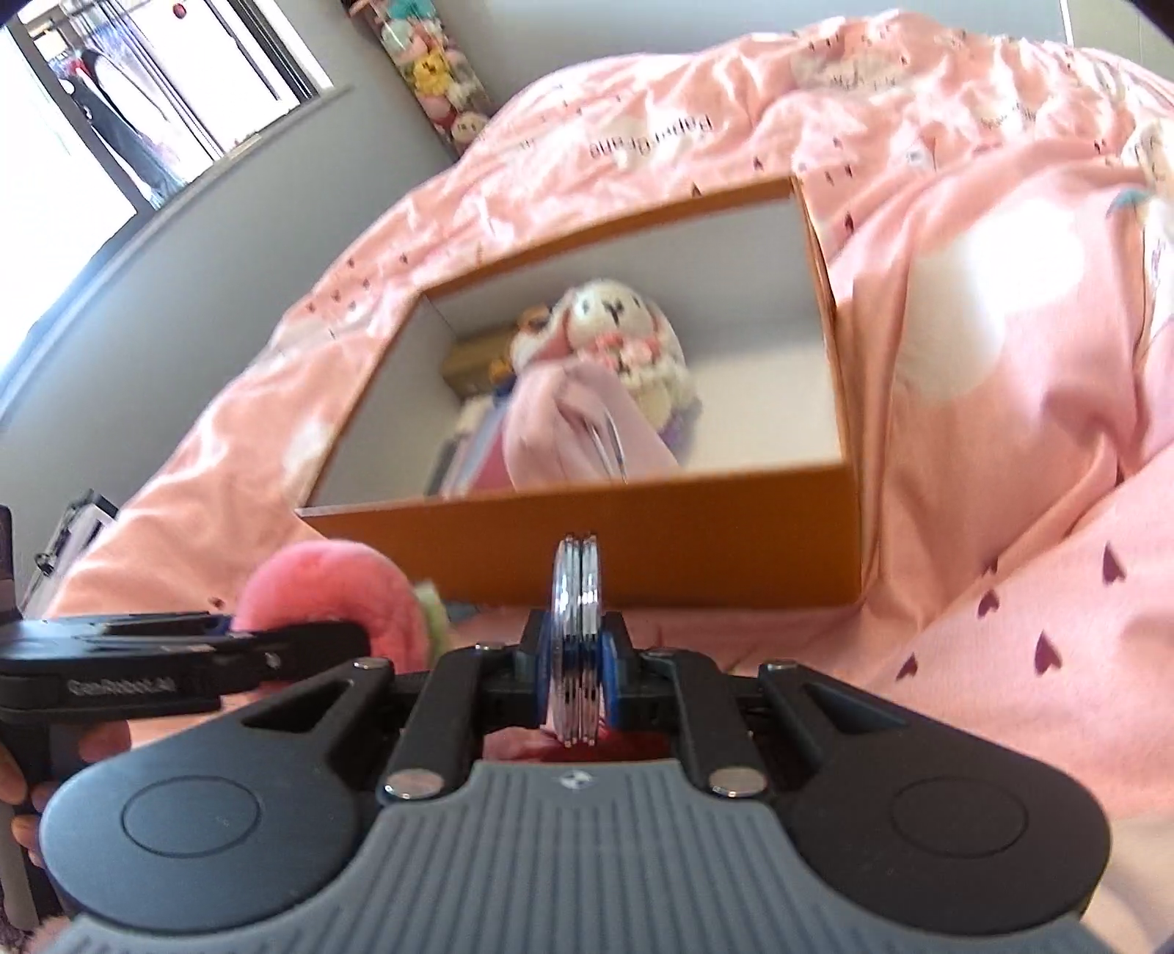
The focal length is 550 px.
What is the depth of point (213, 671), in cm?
13.0
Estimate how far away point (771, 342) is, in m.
0.354
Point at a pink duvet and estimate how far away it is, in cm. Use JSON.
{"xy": [984, 183], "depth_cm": 25.5}
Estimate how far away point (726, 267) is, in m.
0.336
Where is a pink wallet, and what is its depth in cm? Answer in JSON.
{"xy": [572, 425], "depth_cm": 24.0}
